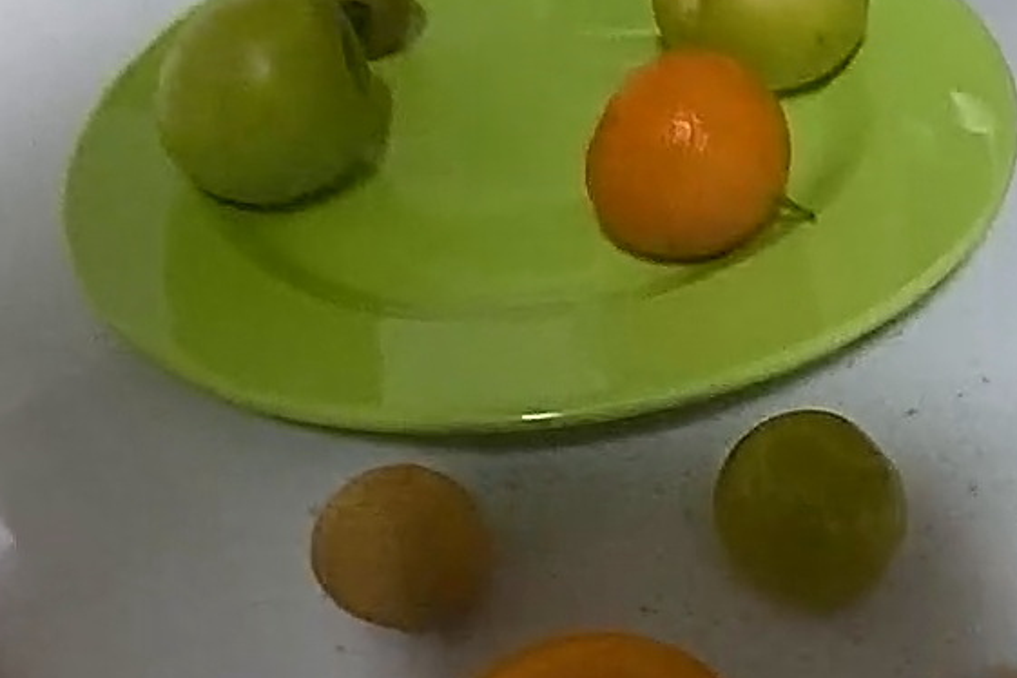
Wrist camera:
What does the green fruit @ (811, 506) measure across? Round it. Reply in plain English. 3 cm
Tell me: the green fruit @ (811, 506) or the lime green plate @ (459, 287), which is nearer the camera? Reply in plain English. The green fruit, it seems.
